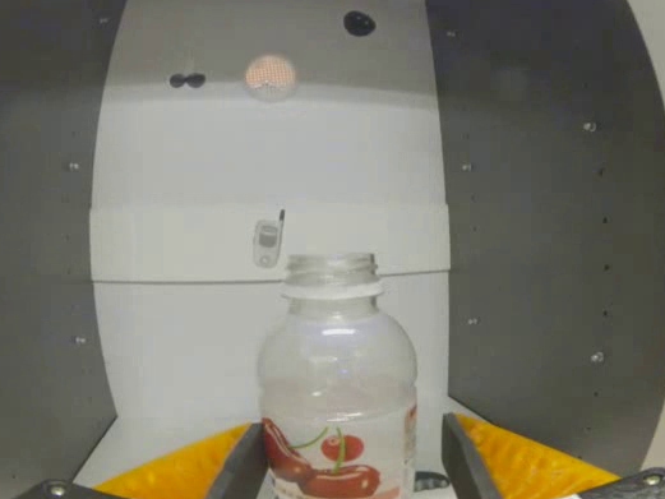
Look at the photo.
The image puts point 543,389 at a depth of 26.6 cm.
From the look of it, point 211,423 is 37.7 cm from the camera.
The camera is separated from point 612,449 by 18.3 cm.
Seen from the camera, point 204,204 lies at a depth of 37.8 cm.
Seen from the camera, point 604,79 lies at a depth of 18.5 cm.
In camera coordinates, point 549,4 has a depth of 21.2 cm.
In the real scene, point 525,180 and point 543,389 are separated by 18.5 cm, point to point.
